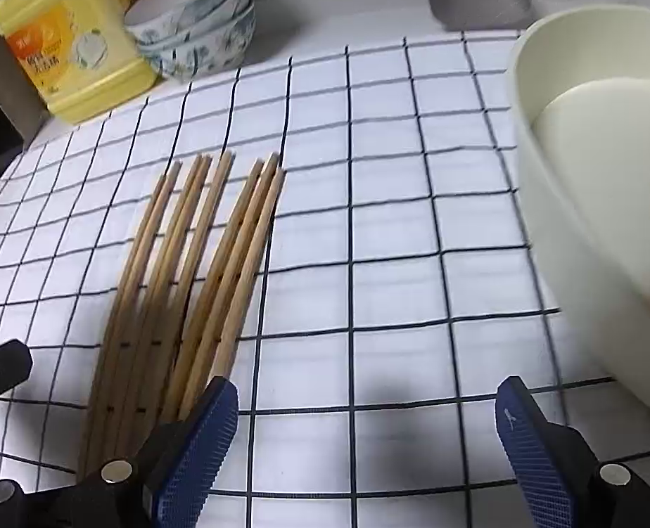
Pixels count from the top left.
The cream basin at (568,225) sits 5.0 inches from the camera.
The estimated distance from point (638,184) to point (376,447) is 7.6 inches.
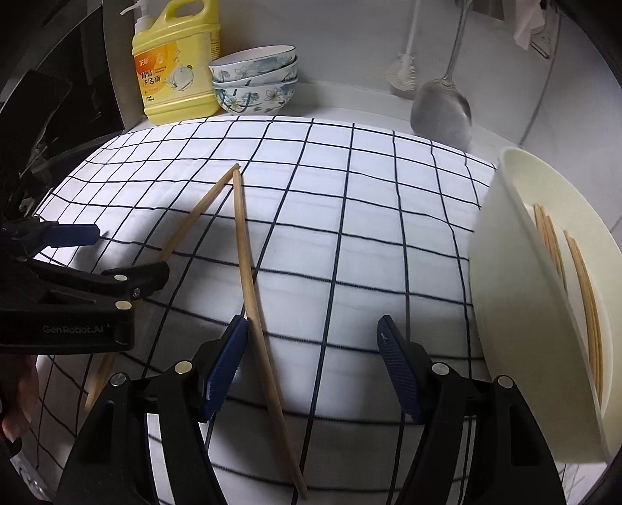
The metal ladle at (441,113) sits 9.1 inches from the camera.
The estimated distance from the brush at (404,74) to the cream bowl at (502,295) is 13.3 inches.
